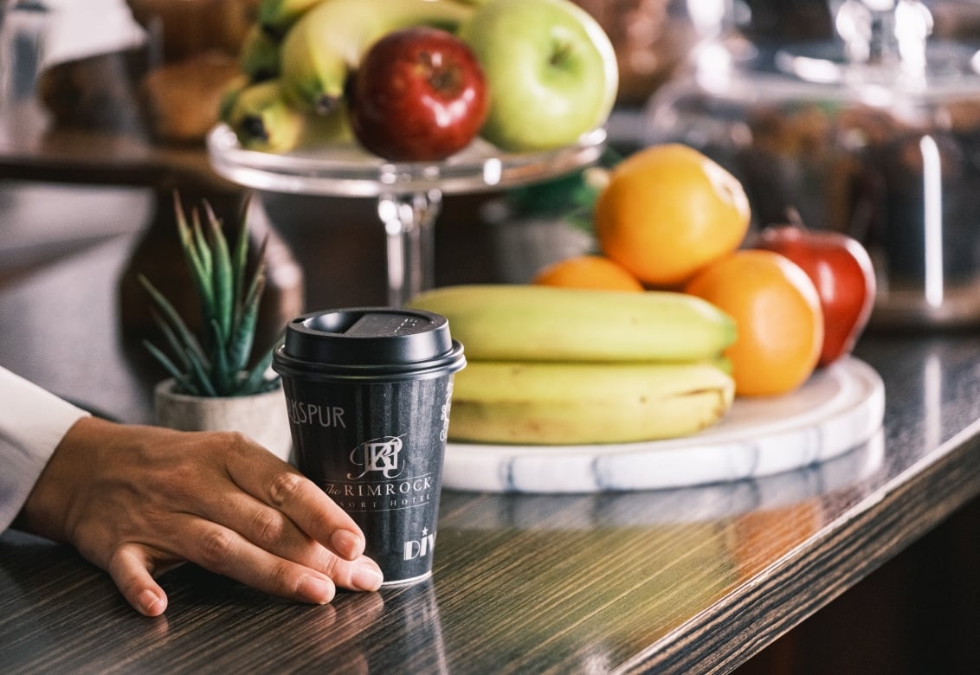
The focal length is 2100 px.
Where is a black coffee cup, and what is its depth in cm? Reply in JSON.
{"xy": [374, 421], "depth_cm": 87.1}
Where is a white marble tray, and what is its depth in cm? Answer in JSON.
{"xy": [698, 455], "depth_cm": 103.6}
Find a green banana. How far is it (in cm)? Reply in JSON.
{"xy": [579, 323], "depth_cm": 104.6}
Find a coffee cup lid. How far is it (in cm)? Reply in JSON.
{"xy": [368, 343], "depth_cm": 86.4}
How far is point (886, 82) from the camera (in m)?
1.411
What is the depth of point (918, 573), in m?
1.154
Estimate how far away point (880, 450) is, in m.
1.087
